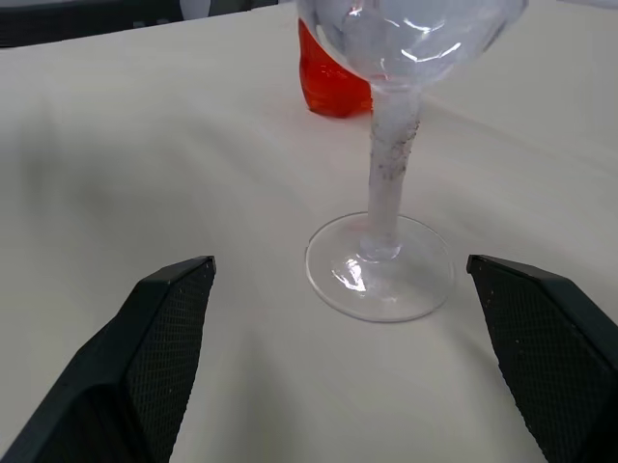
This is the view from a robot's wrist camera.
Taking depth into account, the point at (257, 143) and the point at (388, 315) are 17.3cm apart.
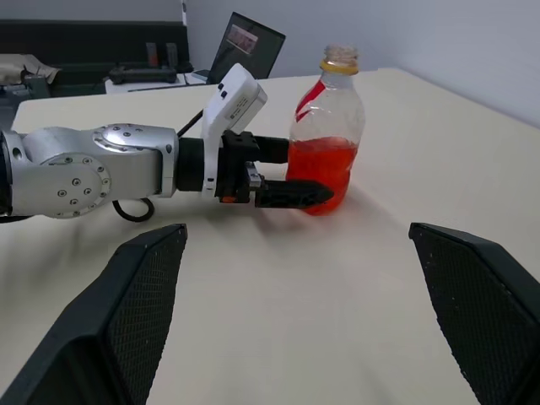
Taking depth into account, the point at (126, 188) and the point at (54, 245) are 10.0cm apart.
